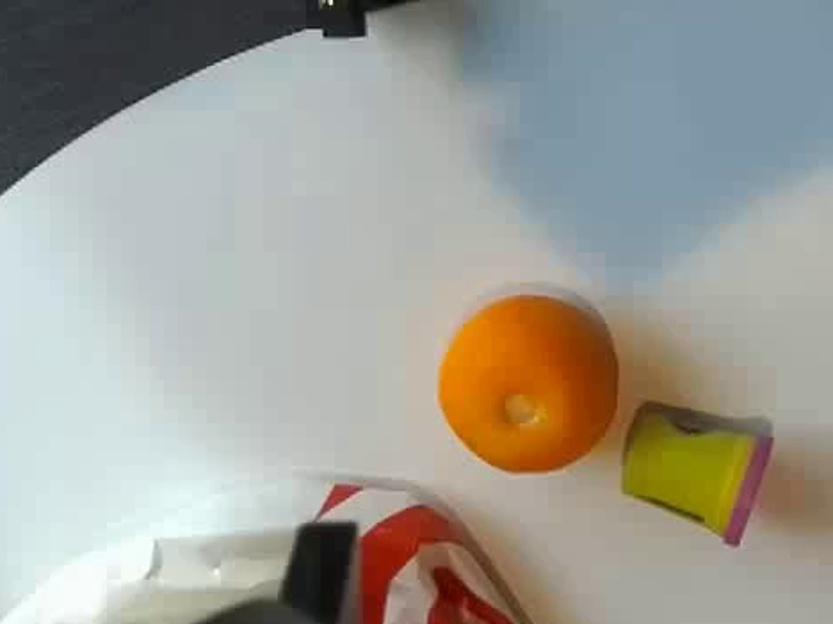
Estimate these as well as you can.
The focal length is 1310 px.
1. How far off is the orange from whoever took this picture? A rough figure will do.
534 millimeters
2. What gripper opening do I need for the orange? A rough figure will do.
75 millimeters
